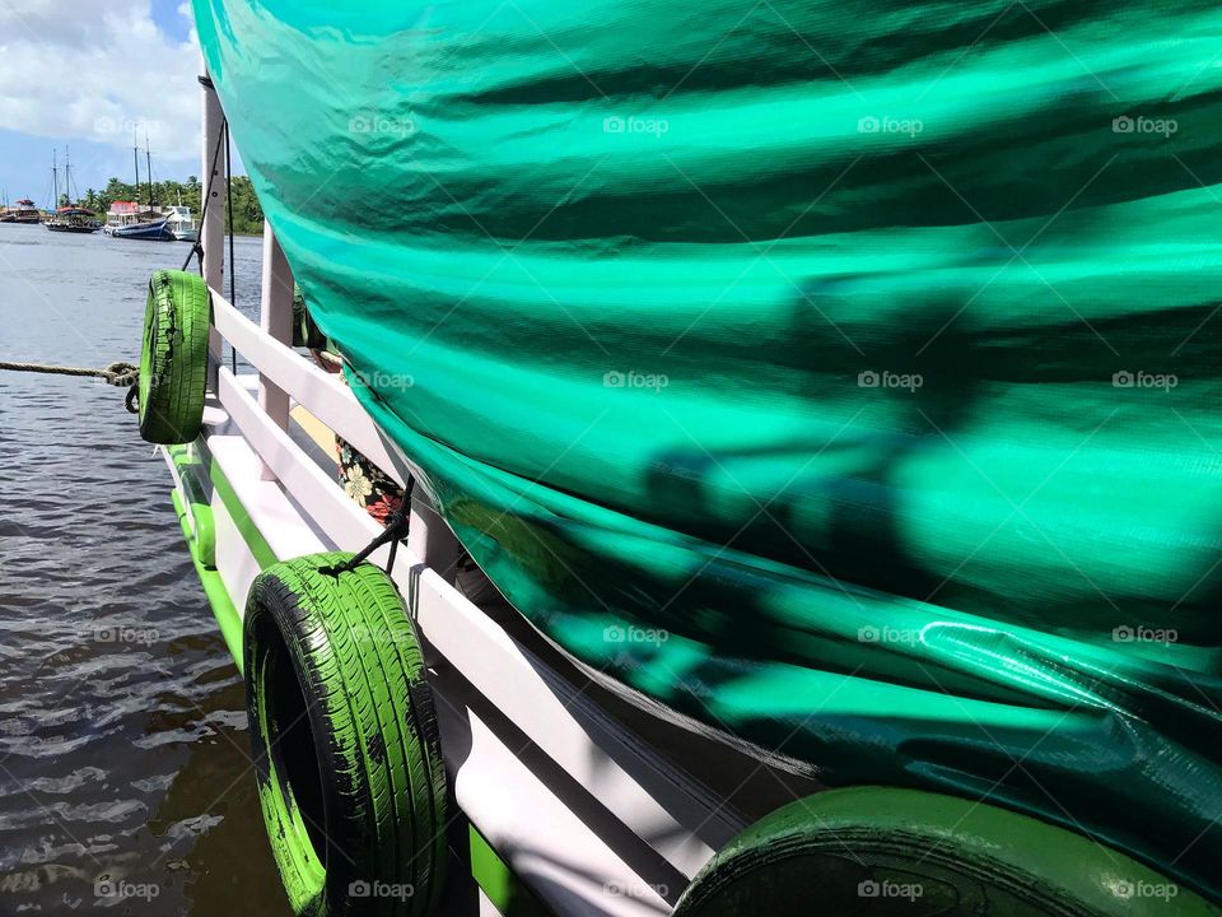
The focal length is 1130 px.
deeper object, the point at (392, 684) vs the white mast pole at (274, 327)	the white mast pole at (274, 327)
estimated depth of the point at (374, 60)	2.29 m
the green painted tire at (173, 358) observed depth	3.86 m
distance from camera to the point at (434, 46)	2.16 m
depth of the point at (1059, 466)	1.67 m
